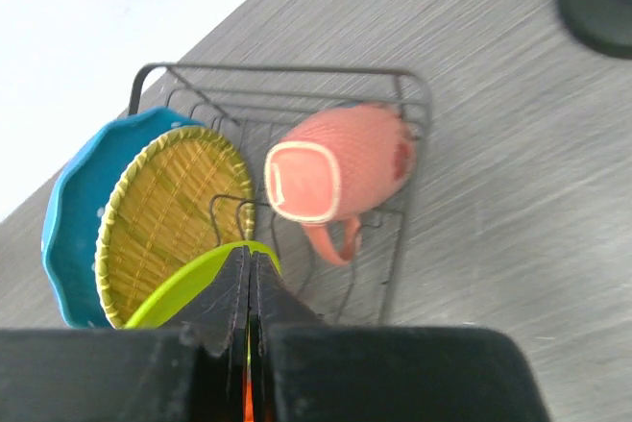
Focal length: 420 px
Prompt: Distance of the woven straw plate at (188, 167) from the lens?
Response: about 32.7 cm

Prompt: depth of the pink mug
Response: about 23.3 cm

Prompt: I need the width of the pink mug.
Response: about 7.3 cm

Prompt: Estimate, in the real 3D scene, the distance from the pink mug at (338, 164) to the woven straw plate at (188, 167).
Response: about 13.7 cm

